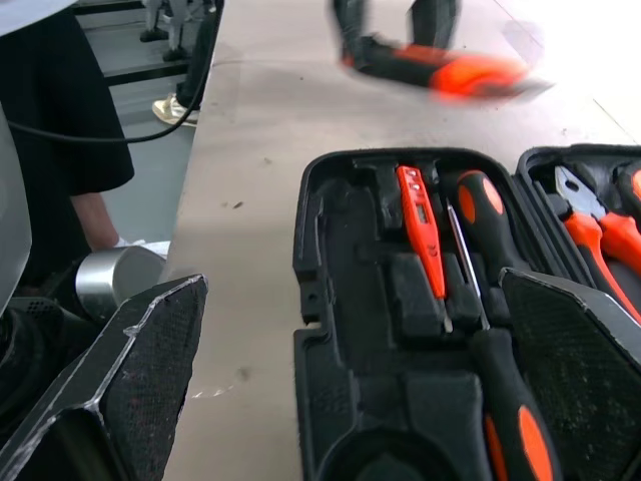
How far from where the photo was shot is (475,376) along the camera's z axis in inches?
6.99

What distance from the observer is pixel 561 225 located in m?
0.226

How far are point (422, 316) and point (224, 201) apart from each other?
0.520 ft

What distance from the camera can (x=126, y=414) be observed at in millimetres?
61

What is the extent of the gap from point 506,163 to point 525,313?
24.3 centimetres

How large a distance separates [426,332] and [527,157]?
0.504 feet

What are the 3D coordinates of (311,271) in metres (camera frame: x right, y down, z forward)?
(-0.002, 0.016, 0.208)

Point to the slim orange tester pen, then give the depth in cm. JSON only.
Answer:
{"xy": [421, 225], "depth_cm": 23.6}

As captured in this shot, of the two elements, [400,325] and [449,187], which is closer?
[400,325]

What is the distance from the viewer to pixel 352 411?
0.168 m

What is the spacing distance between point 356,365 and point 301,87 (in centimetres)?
28.6

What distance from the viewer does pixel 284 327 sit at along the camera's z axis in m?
0.214

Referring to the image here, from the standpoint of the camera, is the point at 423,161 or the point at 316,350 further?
the point at 423,161

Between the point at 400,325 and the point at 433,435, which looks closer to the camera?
the point at 433,435

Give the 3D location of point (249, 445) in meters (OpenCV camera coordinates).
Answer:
(-0.029, 0.092, 0.176)

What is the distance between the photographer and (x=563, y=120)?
12.89 inches

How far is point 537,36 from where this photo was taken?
44.0 cm

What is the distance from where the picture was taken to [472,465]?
0.153 m
